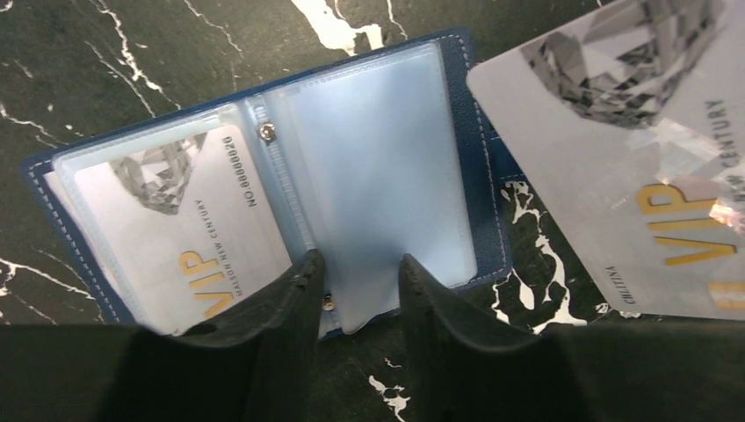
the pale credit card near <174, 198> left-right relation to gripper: Left
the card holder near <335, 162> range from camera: 14.6 cm
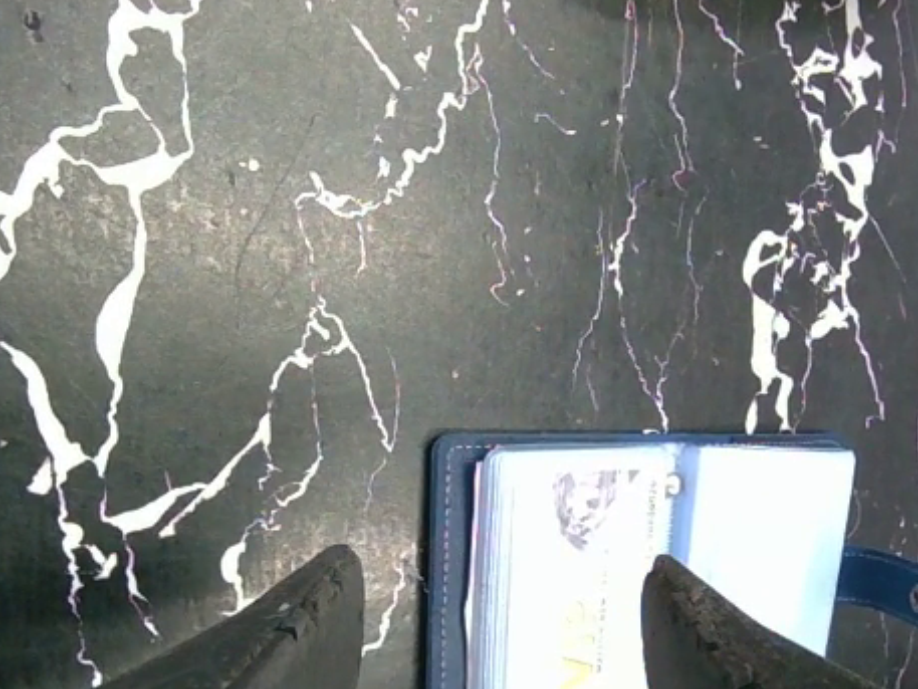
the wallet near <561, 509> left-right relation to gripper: Right
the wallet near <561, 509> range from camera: 23.5 cm
